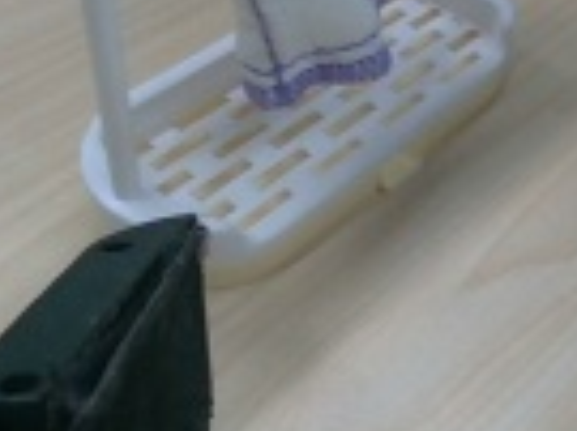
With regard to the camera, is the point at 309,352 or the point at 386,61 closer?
the point at 386,61

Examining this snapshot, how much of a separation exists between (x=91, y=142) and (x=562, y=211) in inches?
5.75

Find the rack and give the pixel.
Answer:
[284, 130]

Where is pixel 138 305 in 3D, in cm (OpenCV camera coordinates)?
(-1.3, 0.8, 8.5)

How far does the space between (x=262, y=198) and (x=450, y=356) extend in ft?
0.238

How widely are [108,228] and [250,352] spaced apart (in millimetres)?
62

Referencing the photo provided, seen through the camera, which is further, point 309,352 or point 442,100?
point 442,100

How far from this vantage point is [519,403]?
0.247 m

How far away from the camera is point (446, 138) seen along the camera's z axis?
12.41 inches

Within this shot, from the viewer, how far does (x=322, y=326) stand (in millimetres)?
264

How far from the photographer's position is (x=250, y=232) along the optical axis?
10.49 inches

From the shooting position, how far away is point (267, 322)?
0.266 m

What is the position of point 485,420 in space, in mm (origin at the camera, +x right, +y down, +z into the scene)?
(53, 55, 243)

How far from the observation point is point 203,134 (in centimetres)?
29.9

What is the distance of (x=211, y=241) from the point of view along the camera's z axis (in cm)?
25.8

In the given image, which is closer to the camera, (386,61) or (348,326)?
(386,61)

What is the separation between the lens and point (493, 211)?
0.963 ft
